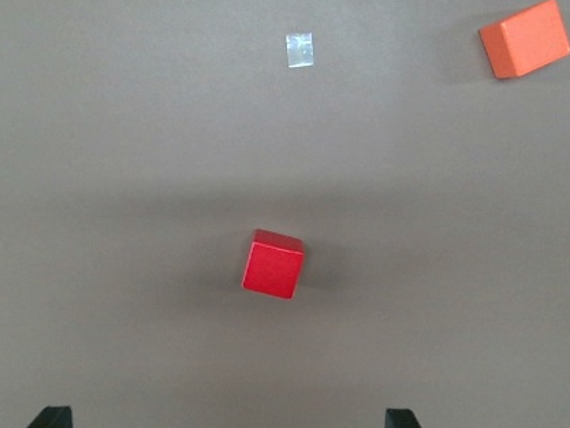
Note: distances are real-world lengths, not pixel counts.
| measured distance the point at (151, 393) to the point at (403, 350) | 28.0 cm |
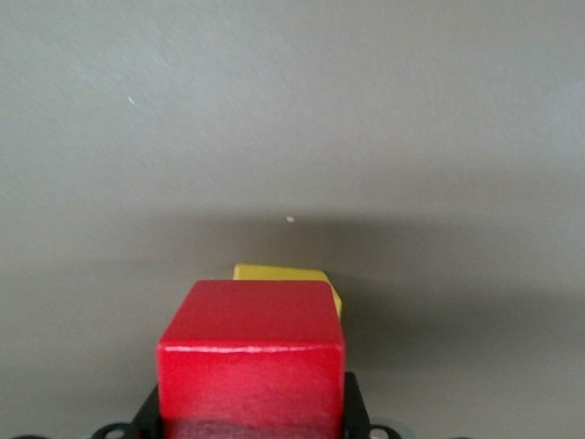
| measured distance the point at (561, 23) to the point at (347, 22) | 11.7 cm |
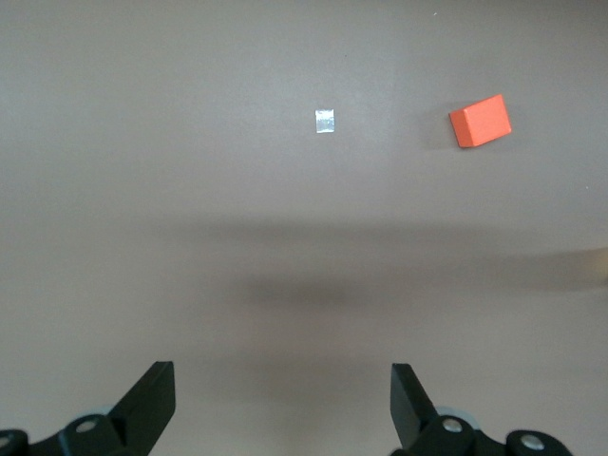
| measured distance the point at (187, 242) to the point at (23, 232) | 24.3 cm |
